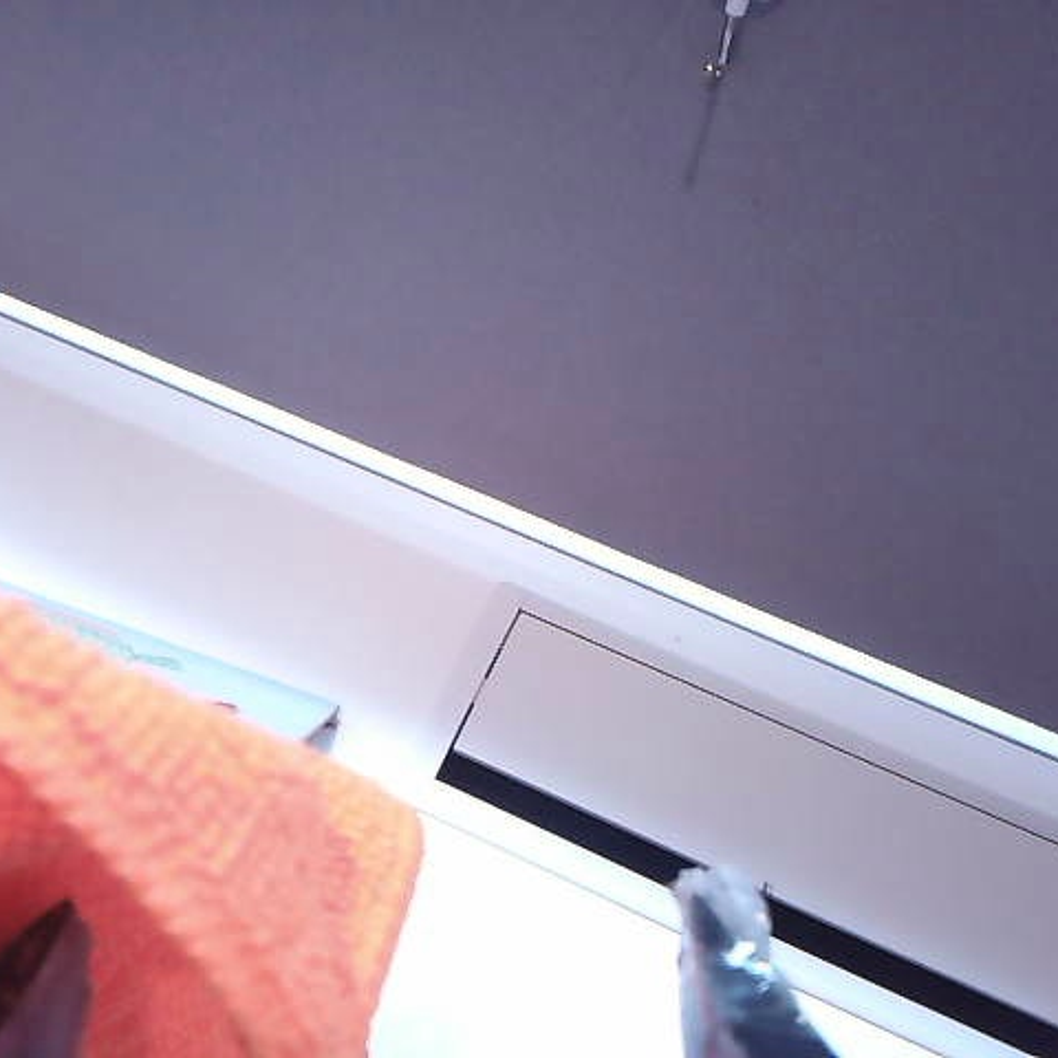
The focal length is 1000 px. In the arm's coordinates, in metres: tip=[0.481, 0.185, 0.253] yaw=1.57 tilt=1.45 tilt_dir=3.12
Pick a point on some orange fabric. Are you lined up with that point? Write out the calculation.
Orange fabric: at (29, 840)
Spot straight below the gripper: below the picture
Offset right in the picture ≈ -0.033 m
Offset up in the picture ≈ 0.000 m
Picture right, in the arm's axes = (cos(yaw), sin(yaw)) = (cos(1.57), sin(1.57)) = (0.001, 1.000)
Picture up, in the arm's axes = (-sin(yaw), cos(yaw)) = (-1.000, 0.001)
Move = offset right × picture right + offset up × picture up = -0.033 × (0.001, 1.000) + 0.000 × (-1.000, 0.001) = (0.000, -0.033) m
New position = tip + move = (0.481, 0.185) + (0.000, -0.033) = (0.481, 0.152) m
Distance to move = √(0.000² + (-0.033)²) = 0.033 m
Lined up (within 0.02 m)? 0.033 ≥ 0.02, so no
